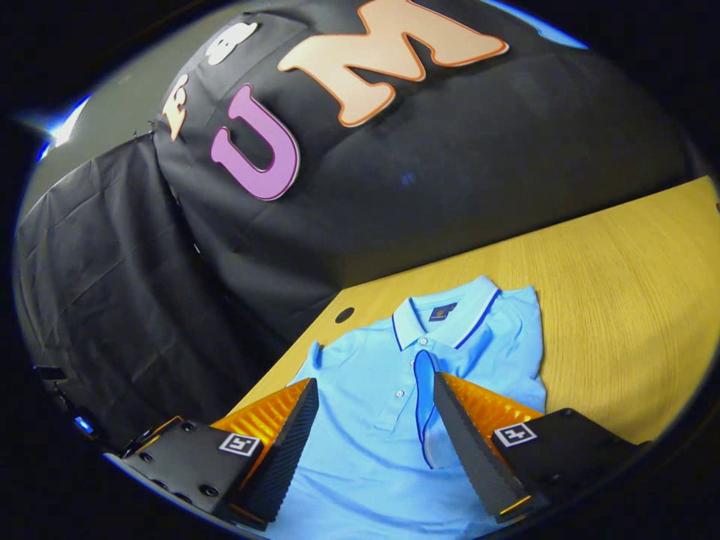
Of the two, the spot at column 382, row 377 and the spot at column 304, row 262, the one nearest the camera is the spot at column 382, row 377.
Of the two, the spot at column 280, row 111 and the spot at column 549, row 312, the one nearest the camera is the spot at column 549, row 312.
Of the two, the spot at column 324, row 111 and the spot at column 210, row 343, the one nearest the camera is the spot at column 324, row 111.
